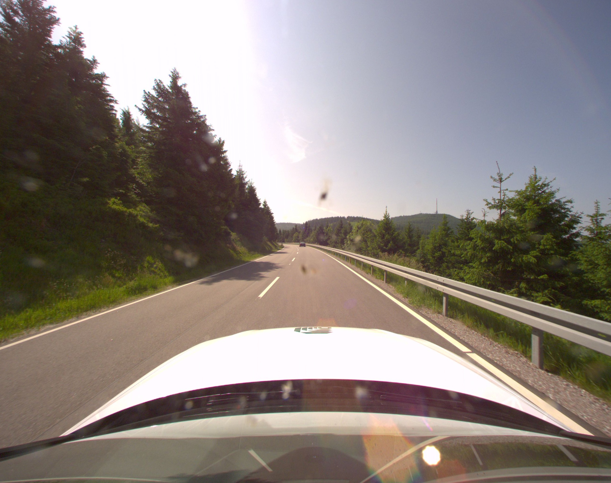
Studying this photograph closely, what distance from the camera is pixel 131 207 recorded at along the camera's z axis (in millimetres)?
14817

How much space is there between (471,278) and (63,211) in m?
18.0

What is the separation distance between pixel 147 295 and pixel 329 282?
6.23m

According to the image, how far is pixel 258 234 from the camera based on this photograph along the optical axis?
125 ft

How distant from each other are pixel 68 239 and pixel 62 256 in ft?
4.30

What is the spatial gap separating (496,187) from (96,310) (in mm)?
15563

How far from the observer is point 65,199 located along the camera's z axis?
1004 cm

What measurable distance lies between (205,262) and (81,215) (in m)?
7.75

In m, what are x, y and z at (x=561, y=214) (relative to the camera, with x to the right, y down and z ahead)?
(14.67, -1.50, 13.34)

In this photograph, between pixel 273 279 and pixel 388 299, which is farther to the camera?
pixel 273 279

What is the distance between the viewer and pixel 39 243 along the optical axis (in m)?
7.99

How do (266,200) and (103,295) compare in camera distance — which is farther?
(266,200)

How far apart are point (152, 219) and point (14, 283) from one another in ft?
30.8

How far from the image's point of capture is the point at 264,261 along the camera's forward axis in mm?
19100

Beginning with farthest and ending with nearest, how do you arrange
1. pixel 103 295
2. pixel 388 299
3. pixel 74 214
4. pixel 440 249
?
pixel 440 249, pixel 74 214, pixel 103 295, pixel 388 299

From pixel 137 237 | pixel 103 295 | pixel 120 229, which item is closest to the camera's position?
pixel 103 295

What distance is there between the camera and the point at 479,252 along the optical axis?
430 inches

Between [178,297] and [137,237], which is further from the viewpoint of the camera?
[137,237]

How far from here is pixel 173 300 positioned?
6418 mm

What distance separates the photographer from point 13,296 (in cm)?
603

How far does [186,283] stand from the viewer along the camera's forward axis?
389 inches

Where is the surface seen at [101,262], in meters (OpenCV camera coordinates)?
(-8.31, 0.87, 9.14)

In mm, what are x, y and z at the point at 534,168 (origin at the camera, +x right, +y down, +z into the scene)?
(14317, -4525, 14574)
